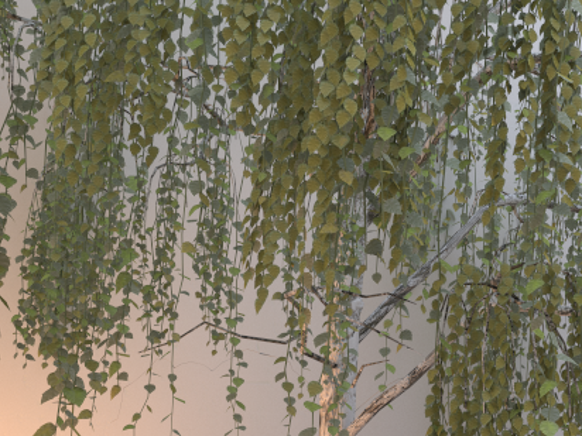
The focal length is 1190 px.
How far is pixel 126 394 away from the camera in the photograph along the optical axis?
3188mm

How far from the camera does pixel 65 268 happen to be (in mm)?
2653

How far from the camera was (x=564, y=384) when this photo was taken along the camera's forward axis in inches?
79.7

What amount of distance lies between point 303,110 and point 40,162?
1280mm

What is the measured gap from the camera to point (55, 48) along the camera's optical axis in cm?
211

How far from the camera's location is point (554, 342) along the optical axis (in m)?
1.79

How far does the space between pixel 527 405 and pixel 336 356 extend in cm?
88

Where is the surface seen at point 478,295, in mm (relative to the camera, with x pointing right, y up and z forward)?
(304, -127, 2139)

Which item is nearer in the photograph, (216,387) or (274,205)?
(274,205)

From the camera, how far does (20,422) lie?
3.09 metres

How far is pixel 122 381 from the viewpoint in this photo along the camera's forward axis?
3187 millimetres

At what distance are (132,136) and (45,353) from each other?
24.8 inches

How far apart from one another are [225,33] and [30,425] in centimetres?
151

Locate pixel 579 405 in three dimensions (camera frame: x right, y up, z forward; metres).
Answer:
(0.47, -0.32, 2.06)

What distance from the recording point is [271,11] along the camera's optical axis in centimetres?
179

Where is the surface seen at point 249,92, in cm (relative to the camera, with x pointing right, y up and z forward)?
(-6, 17, 181)

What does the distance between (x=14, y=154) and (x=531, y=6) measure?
1.30 meters

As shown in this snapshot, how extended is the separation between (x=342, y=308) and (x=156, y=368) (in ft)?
2.04

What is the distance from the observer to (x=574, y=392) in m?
2.05
